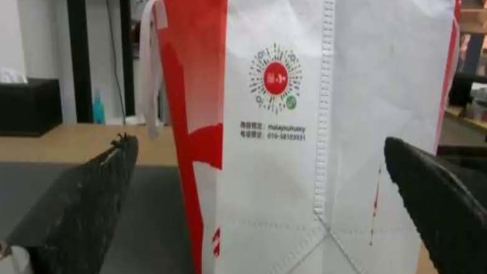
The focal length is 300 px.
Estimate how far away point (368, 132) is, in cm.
26.5
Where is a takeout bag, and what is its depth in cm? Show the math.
Position in the image: (307, 128)
Opposite edges: (174, 129), (439, 134)
Size in pixels = √((439 − 174)² + (134 − 129)²) = 265 px
True size ≈ 25.3 cm
Depth = focal length × true size ÷ size in pixels = 300 × 25.3 ÷ 265 = 28.6 cm
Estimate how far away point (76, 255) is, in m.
0.079
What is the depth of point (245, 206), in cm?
27.4
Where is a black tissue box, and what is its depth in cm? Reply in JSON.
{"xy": [3, 105], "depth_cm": 72.2}
